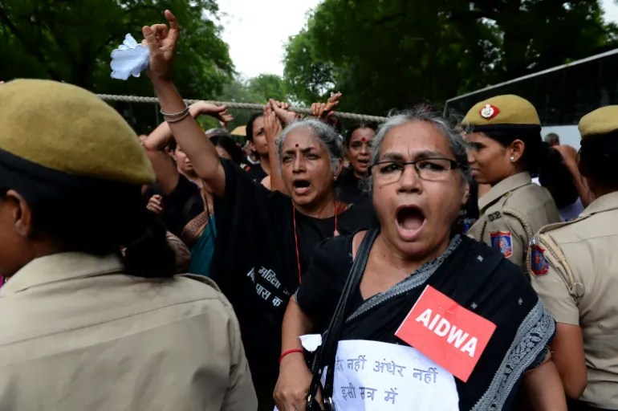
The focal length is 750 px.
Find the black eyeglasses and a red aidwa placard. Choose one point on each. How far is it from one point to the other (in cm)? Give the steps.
Black eyeglasses: at (420, 165), depth: about 118.1 cm
Red aidwa placard: at (446, 332), depth: about 109.9 cm
Gap across the image: about 25.0 cm
Depth gap = 118.1 - 109.9 = 8.2 cm
Distance = sqrt(gap across the image^2 + depth gap^2) = sqrt(25.0^2 + 8.2^2) = 26.3 cm
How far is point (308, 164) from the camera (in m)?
1.575
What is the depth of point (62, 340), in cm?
91.2
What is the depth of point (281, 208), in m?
1.541
